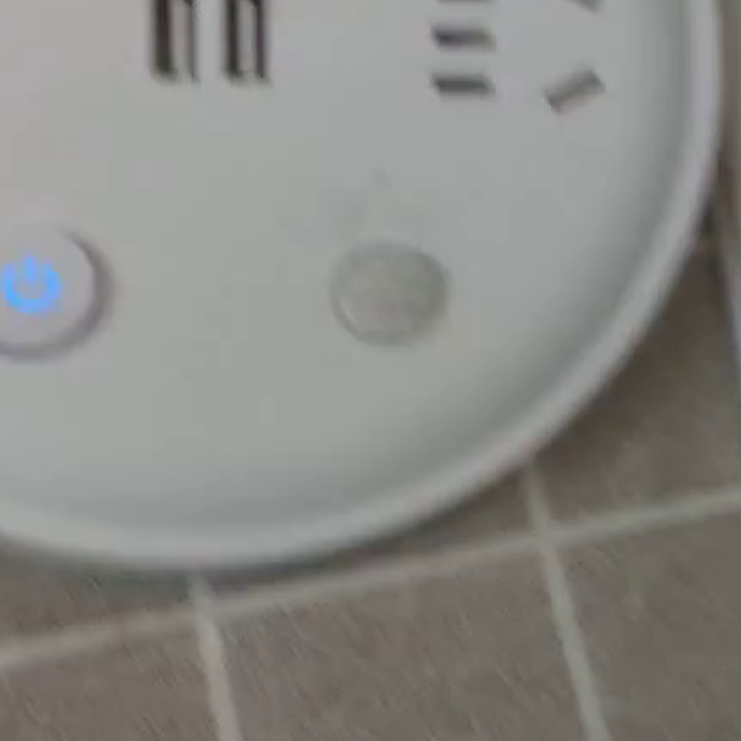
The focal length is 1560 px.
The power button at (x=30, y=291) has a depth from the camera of 178 millimetres.
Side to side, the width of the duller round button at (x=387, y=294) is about 14 millimetres.
